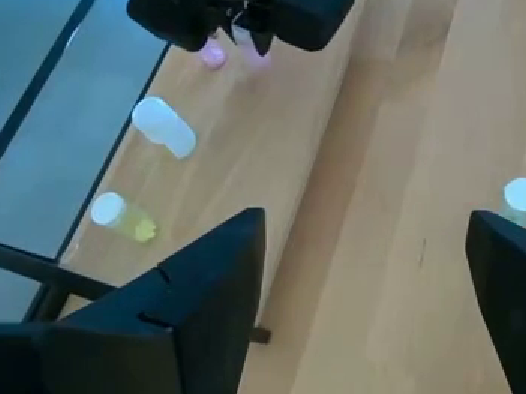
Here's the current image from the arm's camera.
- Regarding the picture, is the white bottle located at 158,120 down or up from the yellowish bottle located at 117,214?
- up
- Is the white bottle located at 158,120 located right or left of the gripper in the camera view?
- left
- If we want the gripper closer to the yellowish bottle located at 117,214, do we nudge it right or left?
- left
